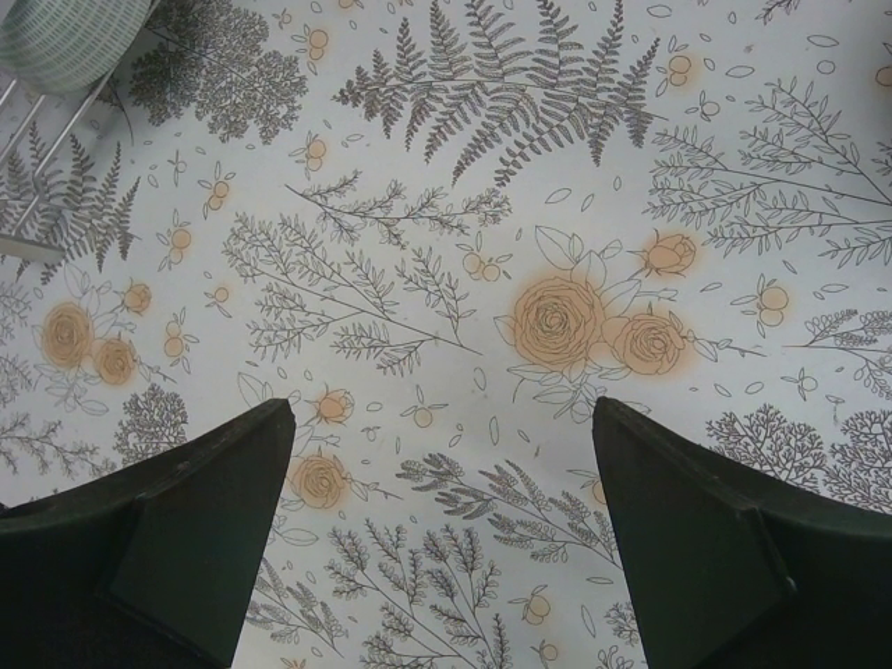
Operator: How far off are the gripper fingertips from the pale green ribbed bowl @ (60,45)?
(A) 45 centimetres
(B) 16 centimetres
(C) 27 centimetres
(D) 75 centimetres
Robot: C
